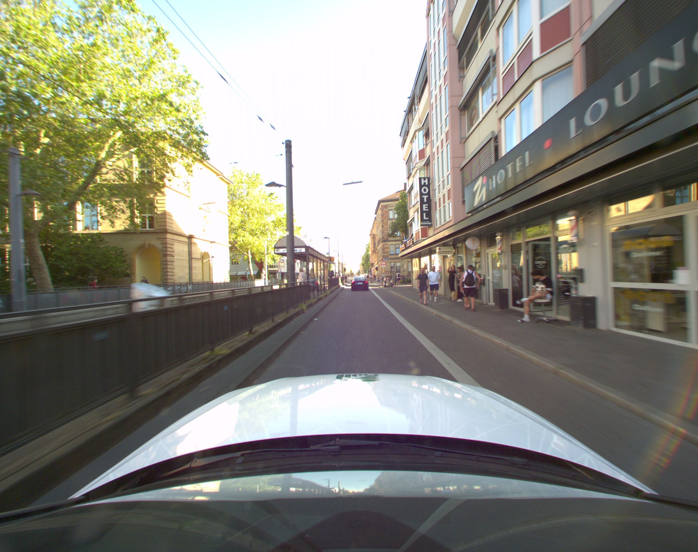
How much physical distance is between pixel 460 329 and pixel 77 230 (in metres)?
35.6

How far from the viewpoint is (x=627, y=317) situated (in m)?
5.82

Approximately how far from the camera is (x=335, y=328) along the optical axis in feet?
25.5

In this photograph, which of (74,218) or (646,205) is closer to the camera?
(646,205)

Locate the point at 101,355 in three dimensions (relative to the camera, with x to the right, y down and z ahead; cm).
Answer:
(-217, 68, 224)

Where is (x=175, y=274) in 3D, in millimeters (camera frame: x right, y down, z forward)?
(-18522, 26, 27126)

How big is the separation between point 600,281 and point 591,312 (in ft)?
2.40

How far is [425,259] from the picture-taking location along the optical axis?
69.1ft

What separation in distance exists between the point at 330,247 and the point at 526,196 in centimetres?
1784

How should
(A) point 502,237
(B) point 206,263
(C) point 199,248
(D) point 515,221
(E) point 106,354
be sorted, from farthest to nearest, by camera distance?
1. (B) point 206,263
2. (C) point 199,248
3. (A) point 502,237
4. (D) point 515,221
5. (E) point 106,354

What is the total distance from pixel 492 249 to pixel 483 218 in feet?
7.32

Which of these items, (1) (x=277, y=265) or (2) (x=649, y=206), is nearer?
(2) (x=649, y=206)

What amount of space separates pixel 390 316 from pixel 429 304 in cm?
369

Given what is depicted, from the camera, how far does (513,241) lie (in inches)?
362

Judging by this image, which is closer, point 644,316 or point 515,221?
point 644,316

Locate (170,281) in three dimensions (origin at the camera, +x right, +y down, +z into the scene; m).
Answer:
(-18.44, 0.73, 26.31)

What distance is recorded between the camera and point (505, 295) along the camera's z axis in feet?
31.1

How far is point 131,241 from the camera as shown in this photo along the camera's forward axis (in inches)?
1014

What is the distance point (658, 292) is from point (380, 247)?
173 feet

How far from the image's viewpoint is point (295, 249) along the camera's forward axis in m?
12.2

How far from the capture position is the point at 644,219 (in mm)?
5026

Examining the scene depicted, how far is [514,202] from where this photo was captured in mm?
7175

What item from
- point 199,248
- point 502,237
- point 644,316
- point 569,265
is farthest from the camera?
point 199,248
